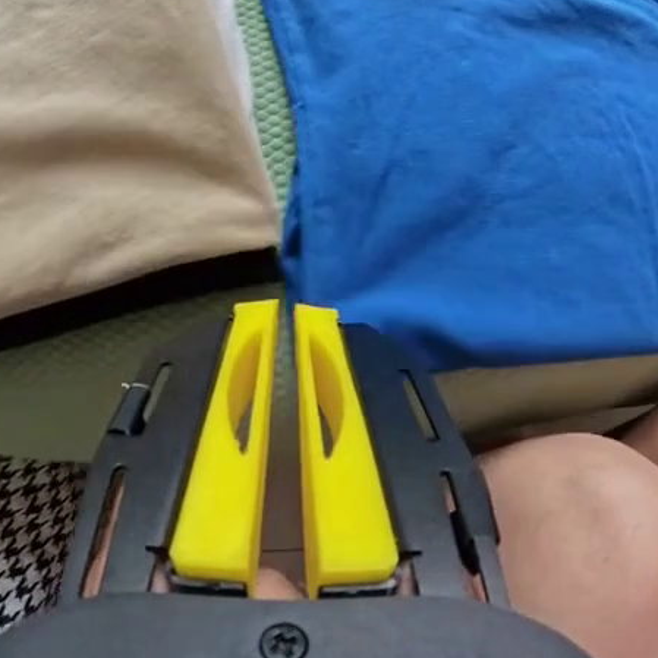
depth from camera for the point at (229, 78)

16.2 cm

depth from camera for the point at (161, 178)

16.4 cm

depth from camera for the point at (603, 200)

22.0 cm

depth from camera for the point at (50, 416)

22.0 cm

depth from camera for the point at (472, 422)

26.2 cm

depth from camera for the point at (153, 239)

16.3 cm

